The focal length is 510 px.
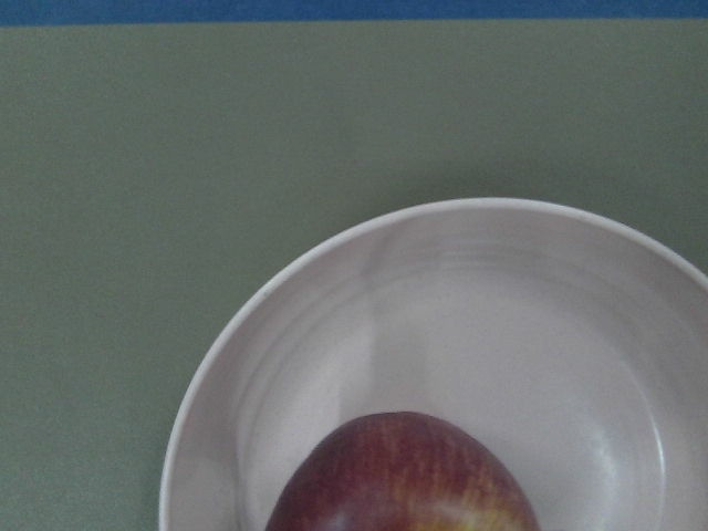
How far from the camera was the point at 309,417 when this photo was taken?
17.7 cm

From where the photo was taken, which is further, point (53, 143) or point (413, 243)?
point (53, 143)

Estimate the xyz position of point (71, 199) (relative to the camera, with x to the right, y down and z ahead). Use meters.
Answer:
(-0.100, -0.024, 0.182)

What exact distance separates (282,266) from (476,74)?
3.69 inches

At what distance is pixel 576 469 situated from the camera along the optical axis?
0.573 ft

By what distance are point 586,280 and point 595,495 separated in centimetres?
7.5

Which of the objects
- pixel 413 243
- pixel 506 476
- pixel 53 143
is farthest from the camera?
pixel 53 143

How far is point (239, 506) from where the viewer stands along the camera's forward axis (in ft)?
0.586

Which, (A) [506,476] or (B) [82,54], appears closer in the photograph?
(A) [506,476]

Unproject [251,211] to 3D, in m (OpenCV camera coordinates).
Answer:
(-0.036, -0.020, 0.180)

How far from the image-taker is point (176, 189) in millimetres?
180

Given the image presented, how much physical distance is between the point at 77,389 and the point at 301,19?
0.503 feet

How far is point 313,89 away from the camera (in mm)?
177

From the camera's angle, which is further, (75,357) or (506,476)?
(75,357)

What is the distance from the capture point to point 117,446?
18.6cm

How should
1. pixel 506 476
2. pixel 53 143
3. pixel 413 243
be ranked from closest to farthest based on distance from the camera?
1. pixel 506 476
2. pixel 413 243
3. pixel 53 143

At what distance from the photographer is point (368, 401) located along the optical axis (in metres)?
0.176

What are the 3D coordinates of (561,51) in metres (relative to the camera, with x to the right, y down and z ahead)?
(0.071, -0.074, 0.174)

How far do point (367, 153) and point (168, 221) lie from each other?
0.243ft

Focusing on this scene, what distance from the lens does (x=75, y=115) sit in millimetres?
180

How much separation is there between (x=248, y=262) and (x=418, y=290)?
60mm

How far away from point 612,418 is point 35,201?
8.41 inches

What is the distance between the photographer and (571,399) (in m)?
0.173
